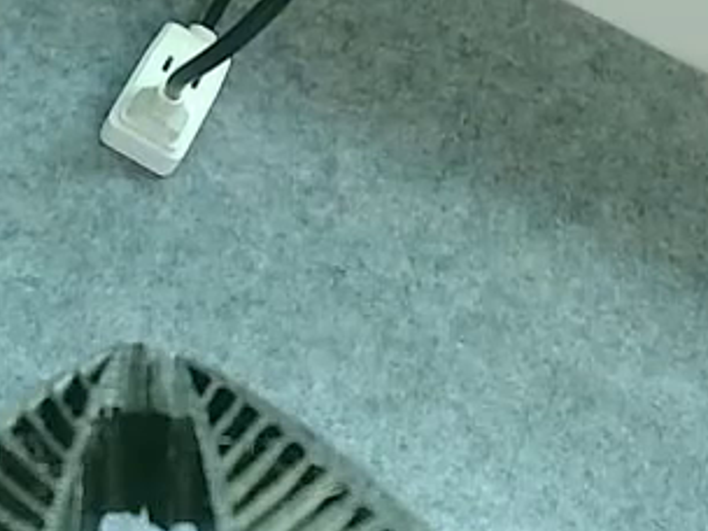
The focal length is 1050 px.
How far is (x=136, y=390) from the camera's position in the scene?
0.401 feet

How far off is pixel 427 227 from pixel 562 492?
0.108m

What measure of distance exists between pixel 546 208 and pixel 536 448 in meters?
0.097

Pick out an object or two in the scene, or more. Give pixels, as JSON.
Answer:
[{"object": "wall socket", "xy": [159, 103]}]

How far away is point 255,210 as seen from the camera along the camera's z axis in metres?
0.389

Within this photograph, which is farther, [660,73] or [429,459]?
[660,73]

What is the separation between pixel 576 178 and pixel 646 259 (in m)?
0.043

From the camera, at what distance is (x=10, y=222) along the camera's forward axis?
0.352 meters

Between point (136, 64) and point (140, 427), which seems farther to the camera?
point (136, 64)

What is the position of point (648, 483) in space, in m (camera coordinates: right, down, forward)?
(0.109, 0.081, 0.418)

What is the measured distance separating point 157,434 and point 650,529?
12.99 inches

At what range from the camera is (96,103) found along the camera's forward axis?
1.239 ft

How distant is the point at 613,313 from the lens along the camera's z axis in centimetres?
43.5

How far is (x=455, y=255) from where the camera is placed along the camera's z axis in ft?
1.364

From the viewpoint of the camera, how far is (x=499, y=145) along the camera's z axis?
43.9 centimetres

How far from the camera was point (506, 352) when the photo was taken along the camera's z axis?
411mm

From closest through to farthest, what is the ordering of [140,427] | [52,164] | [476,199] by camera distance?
[140,427] → [52,164] → [476,199]

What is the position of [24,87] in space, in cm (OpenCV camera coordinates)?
(-11.9, -6.5, 36.9)
